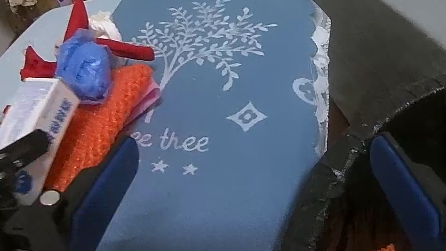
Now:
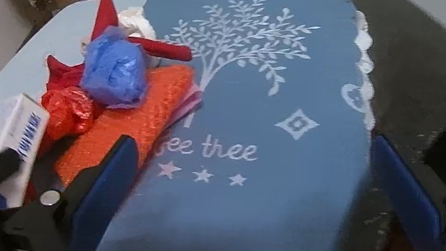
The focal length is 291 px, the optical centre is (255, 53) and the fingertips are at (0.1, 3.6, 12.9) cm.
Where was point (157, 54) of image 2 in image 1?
[123, 55]
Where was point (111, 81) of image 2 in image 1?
[79, 79]
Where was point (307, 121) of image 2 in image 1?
[256, 114]
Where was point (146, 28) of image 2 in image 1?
[112, 31]
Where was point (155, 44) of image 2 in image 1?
[121, 45]
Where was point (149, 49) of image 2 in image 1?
[115, 49]
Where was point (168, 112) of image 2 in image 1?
[129, 108]
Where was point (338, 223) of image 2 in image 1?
[282, 211]
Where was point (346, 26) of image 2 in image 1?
[303, 22]
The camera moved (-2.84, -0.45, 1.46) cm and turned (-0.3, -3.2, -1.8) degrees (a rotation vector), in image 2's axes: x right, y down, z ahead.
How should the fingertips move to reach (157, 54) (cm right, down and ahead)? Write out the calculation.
Match in image 1: (123, 55)
Lens distortion: too large to triangulate
Estimated depth ~ 27.0 cm
Right of the camera ~ -9.5 cm
Down from the camera ~ 0.2 cm
Offset = (right, down, depth) - fingertips = (-9.5, 0.2, 27.0) - (0.1, 3.6, 12.9) = (-9.6, -3.4, 14.1) cm
Is that point where the fingertips would close? no
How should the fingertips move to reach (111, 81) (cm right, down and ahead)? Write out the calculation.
Match in image 1: (79, 79)
Lens distortion: too large to triangulate
Estimated depth ~ 22.3 cm
Right of the camera ~ -12.1 cm
Down from the camera ~ 2.4 cm
Offset = (right, down, depth) - fingertips = (-12.1, 2.4, 22.3) - (0.1, 3.6, 12.9) = (-12.2, -1.2, 9.4) cm
Is that point where the fingertips would close? no
